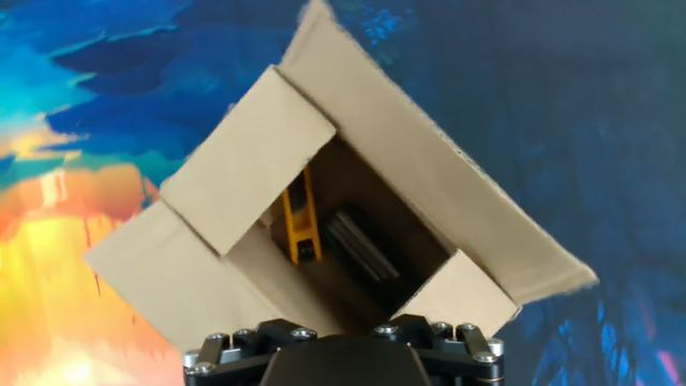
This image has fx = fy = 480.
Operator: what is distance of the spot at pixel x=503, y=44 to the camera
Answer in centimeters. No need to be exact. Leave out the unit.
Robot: 44
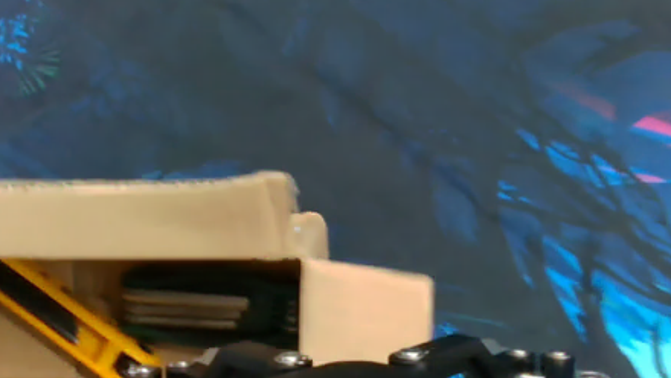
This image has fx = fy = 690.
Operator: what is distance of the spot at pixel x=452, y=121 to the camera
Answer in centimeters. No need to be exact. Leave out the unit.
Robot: 42
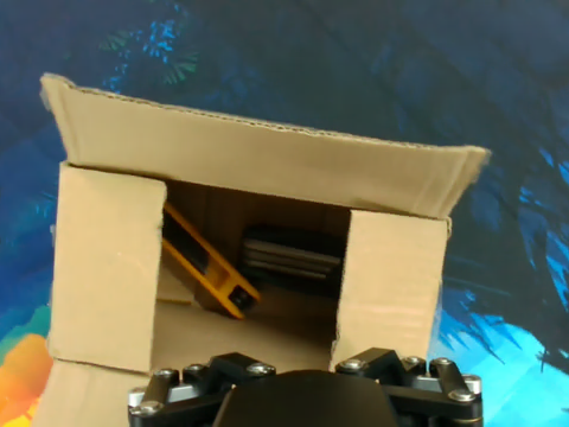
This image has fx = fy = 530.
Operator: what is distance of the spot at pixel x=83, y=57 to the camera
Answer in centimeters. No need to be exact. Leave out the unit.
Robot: 43
